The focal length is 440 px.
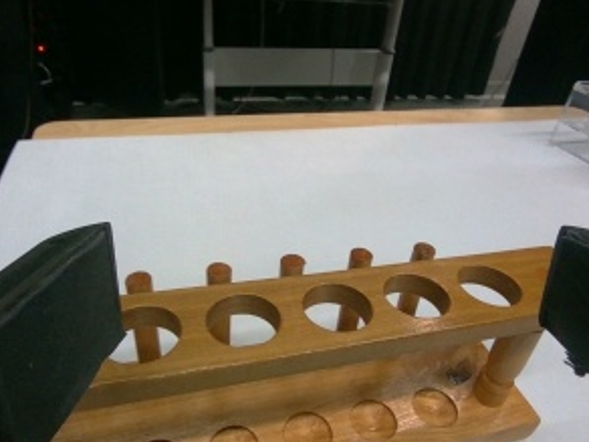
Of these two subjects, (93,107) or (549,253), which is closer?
(549,253)

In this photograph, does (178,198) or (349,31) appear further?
(349,31)

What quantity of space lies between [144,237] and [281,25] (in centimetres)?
189.1

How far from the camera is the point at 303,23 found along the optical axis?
2002 millimetres

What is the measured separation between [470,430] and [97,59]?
1905 millimetres

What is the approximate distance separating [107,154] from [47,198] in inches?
3.27

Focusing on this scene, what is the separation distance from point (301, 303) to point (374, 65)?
6.301 ft

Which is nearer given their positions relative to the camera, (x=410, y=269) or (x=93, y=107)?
(x=410, y=269)

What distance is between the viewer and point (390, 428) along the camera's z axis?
188 millimetres

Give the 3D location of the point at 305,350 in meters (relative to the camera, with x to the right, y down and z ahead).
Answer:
(0.003, 0.038, 0.128)

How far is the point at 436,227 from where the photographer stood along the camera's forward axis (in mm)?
348

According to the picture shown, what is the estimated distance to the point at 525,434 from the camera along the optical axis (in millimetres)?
199

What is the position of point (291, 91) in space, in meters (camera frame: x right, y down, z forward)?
(-0.017, -0.681, 2.319)

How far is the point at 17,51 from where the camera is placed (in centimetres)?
121.5

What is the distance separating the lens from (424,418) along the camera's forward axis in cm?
19.4

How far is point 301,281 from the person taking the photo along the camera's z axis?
15.1 cm

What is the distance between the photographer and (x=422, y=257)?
193 mm
